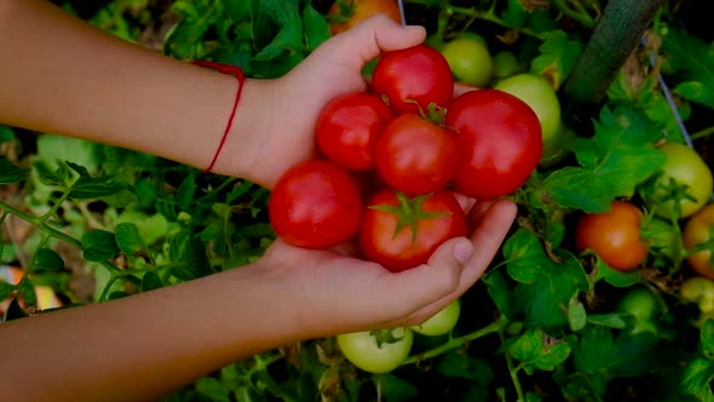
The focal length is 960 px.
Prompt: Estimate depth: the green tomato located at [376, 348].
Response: The green tomato located at [376, 348] sits about 0.521 metres away.

